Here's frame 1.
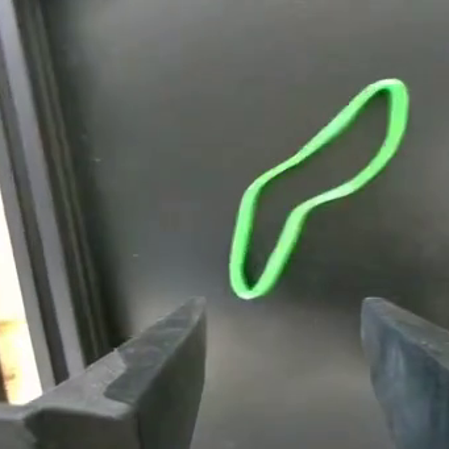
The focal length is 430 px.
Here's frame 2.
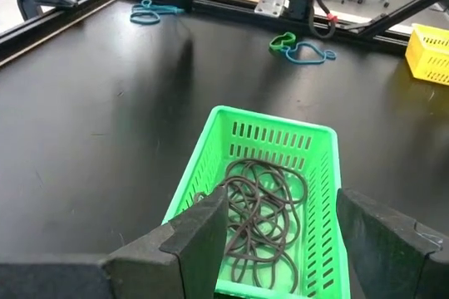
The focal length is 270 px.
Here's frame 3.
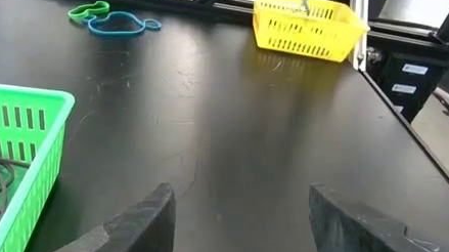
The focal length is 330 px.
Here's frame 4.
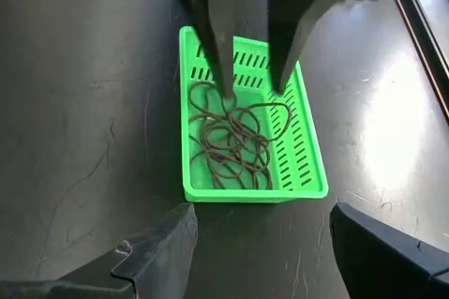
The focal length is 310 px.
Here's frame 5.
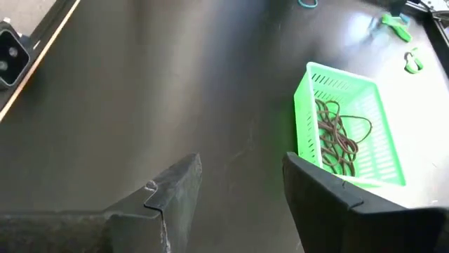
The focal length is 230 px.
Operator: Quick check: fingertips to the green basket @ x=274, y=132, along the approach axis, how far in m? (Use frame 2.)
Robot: It's 0.145 meters.
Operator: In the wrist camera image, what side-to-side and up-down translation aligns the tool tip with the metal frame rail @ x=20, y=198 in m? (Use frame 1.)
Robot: 0.093 meters to the left and 0.018 meters up should do it.
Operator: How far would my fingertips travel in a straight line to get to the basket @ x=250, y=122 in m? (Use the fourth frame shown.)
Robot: Estimated at 0.211 meters.
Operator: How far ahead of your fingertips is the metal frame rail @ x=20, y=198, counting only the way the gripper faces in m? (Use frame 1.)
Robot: Close to 0.053 meters.
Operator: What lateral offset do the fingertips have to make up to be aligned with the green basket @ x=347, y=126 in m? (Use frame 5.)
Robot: Just about 0.165 meters to the right.
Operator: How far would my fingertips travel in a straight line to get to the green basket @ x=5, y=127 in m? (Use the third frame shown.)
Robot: Close to 0.173 meters.
